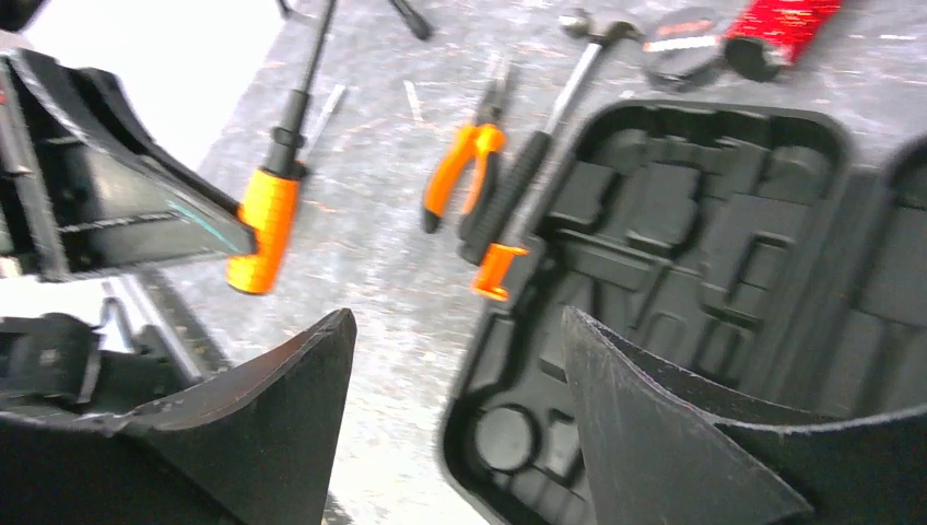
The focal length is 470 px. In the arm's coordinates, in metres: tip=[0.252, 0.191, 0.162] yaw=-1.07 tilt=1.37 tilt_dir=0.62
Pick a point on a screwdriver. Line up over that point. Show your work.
Screwdriver: pixel (271, 194)
Where the gripper would land: (600, 395)
Error right in the picture ≈ -0.103 m
Error up in the picture ≈ 0.080 m
Picture right, in the arm's axes = (cos(yaw), sin(yaw)) = (cos(-1.07), sin(-1.07)) = (0.480, -0.877)
Picture up, in the arm's axes = (-sin(yaw), cos(yaw)) = (0.877, 0.480)
Move = error right * picture right + error up * picture up = -0.103 * (0.480, -0.877) + 0.080 * (0.877, 0.480) = (0.021, 0.129) m
New position = tip + move = (0.252, 0.191) + (0.021, 0.129) = (0.273, 0.320) m
Distance to move = sqrt(0.021^2 + 0.129^2) = 0.131 m
Lined up before the move (within 0.02 m)? 0.131 >= 0.02, so no
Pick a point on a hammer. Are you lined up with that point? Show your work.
Hammer: pixel (615, 27)
Where the gripper would land: (600, 395)
Error right in the picture ≈ 0.051 m
Error up in the picture ≈ 0.247 m
Picture right, in the arm's axes = (cos(yaw), sin(yaw)) = (cos(-1.07), sin(-1.07)) = (0.480, -0.877)
Picture up, in the arm's axes = (-sin(yaw), cos(yaw)) = (0.877, 0.480)
Move = error right * picture right + error up * picture up = 0.051 * (0.480, -0.877) + 0.247 * (0.877, 0.480) = (0.241, 0.074) m
New position = tip + move = (0.252, 0.191) + (0.241, 0.074) = (0.493, 0.265) m
Distance to move = sqrt(0.241^2 + 0.074^2) = 0.252 m
Lined up (within 0.02 m)? 0.252 >= 0.02, so no
